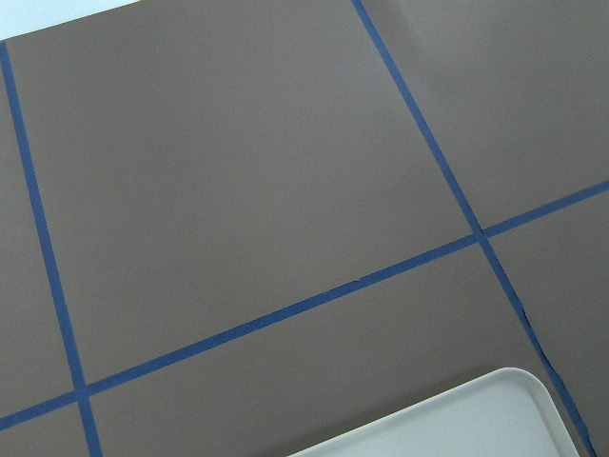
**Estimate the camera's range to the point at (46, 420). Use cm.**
38.4 cm

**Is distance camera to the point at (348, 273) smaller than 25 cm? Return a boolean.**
false

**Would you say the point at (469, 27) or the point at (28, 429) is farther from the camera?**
the point at (469, 27)

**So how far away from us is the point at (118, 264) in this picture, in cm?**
42.7 cm

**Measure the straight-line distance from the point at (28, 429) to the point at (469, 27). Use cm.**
61.4 cm

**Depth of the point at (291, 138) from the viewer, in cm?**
47.1 cm

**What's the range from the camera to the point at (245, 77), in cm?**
49.2 cm

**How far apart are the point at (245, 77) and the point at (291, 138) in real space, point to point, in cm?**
9.1 cm

